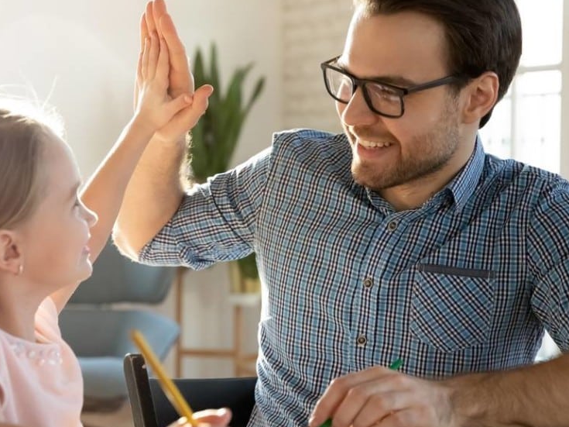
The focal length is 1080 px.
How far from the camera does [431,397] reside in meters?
1.46

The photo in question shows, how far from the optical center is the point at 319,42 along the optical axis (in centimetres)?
559

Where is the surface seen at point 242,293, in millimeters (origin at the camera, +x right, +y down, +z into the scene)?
(-211, 402, 5455)

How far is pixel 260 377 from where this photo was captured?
2.17 meters

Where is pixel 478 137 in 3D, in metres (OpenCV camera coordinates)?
(0.39, -0.15, 2.18)

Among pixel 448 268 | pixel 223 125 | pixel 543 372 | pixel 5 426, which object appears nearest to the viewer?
pixel 5 426

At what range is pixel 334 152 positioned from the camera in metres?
2.27

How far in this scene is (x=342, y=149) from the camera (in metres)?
2.28

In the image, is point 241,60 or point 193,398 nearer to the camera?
point 193,398

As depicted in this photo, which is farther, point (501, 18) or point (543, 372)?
point (501, 18)

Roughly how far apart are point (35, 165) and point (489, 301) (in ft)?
3.05

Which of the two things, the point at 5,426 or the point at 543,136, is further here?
the point at 543,136

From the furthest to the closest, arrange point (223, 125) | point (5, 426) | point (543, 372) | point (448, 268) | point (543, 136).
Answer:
1. point (223, 125)
2. point (543, 136)
3. point (448, 268)
4. point (543, 372)
5. point (5, 426)

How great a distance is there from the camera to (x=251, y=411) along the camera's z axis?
2176 mm

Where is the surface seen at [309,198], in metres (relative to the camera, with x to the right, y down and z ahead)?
(0.05, -0.03, 2.18)

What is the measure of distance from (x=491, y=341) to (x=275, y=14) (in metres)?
4.12

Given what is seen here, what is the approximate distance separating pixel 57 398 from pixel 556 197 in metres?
1.01

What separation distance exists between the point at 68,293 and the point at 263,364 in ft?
1.77

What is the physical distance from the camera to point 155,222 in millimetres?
2268

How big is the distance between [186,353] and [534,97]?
218 cm

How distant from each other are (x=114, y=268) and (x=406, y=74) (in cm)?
320

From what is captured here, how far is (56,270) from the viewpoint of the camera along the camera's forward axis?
1415 mm

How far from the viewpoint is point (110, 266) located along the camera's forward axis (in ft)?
16.5
